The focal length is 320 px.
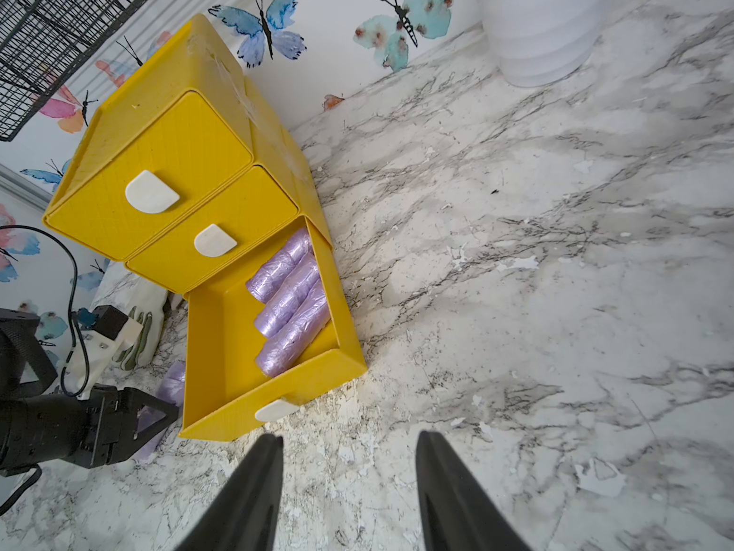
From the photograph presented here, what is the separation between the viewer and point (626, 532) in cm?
20.3

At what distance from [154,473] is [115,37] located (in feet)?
1.94

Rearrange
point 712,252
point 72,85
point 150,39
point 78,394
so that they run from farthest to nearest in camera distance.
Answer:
point 72,85 > point 150,39 > point 78,394 > point 712,252

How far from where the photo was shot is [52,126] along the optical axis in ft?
1.79

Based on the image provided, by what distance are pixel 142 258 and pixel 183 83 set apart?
0.17m

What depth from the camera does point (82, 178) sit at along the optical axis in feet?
0.88

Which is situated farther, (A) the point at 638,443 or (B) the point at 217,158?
(B) the point at 217,158

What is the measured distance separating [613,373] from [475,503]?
0.23 metres

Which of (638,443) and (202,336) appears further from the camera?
(202,336)

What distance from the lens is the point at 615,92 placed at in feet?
1.12

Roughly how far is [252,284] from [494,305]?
0.27m

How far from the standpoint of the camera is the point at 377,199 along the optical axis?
0.42m

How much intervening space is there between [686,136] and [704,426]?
222 millimetres

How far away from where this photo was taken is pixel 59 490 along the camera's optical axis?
0.43 m

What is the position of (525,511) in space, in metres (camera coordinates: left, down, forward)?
(-0.105, 0.147, 0.224)

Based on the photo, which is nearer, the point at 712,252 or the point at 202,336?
the point at 712,252

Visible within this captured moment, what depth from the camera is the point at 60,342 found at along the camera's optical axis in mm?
640

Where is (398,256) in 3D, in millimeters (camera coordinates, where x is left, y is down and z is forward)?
(-34, -21, 362)

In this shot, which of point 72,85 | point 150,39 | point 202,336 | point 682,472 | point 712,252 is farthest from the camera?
point 72,85

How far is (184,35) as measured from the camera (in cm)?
34.1

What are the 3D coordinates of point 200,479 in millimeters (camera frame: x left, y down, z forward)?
(186, 211, 339)

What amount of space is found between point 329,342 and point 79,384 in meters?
0.25

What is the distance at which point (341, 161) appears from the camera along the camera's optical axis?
0.49 metres
